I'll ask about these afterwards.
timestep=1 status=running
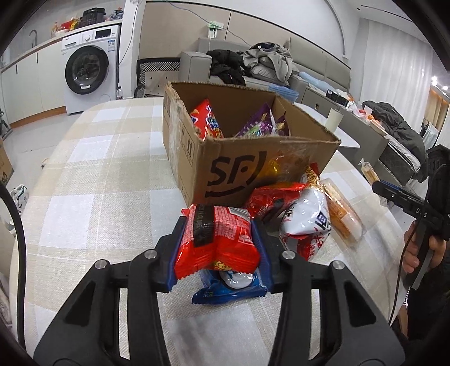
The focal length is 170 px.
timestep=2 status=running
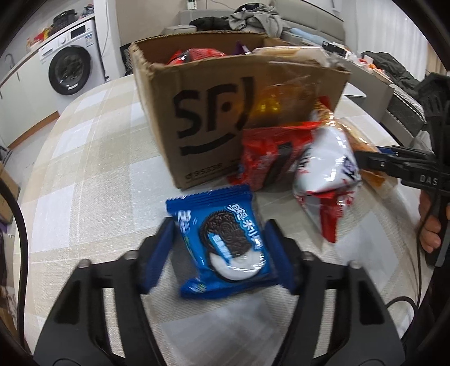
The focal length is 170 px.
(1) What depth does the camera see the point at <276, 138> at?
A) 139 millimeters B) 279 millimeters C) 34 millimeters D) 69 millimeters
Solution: A
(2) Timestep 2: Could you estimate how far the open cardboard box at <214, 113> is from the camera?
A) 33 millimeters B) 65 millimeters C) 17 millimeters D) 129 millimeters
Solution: D
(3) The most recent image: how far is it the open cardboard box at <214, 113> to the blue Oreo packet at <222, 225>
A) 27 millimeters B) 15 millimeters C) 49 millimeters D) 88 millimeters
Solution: D
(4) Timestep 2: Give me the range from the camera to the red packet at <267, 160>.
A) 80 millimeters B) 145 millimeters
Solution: B
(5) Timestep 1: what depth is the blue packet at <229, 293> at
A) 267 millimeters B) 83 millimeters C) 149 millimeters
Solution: C
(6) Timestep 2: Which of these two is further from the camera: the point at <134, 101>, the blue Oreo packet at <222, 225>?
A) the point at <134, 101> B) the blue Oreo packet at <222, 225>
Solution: A
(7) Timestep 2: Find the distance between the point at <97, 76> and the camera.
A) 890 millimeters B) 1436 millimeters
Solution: B
